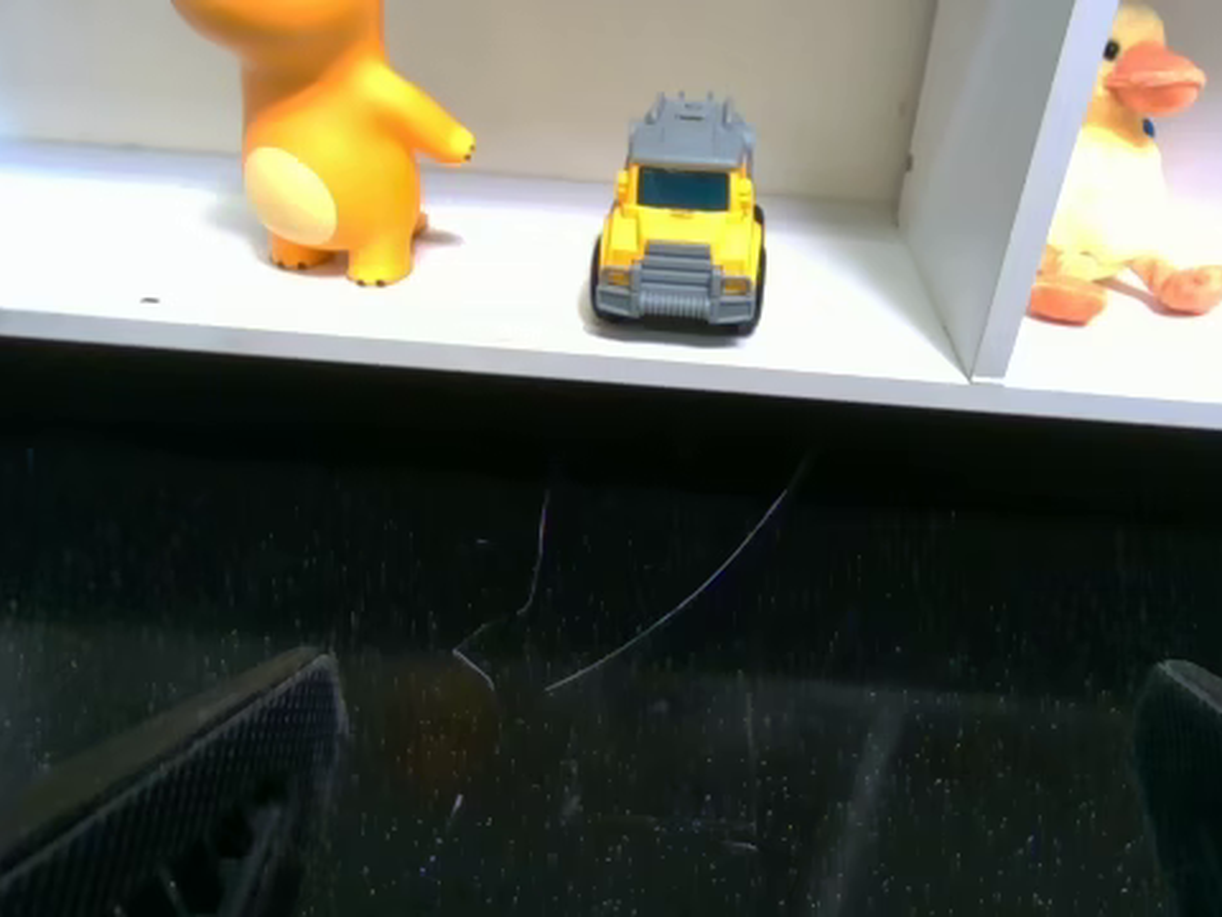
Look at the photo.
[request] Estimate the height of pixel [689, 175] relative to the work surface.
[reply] 15.0 centimetres
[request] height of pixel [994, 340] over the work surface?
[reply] 10.8 centimetres
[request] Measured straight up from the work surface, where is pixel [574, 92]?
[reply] 13.8 centimetres
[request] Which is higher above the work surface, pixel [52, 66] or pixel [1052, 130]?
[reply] pixel [1052, 130]
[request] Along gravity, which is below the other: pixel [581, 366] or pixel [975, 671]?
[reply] pixel [975, 671]
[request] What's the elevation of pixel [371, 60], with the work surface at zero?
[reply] 17.2 centimetres
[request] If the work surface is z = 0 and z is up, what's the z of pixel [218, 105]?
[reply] 11.8 centimetres
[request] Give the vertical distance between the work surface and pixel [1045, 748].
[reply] 0.0 centimetres
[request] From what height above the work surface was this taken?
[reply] 23.2 centimetres
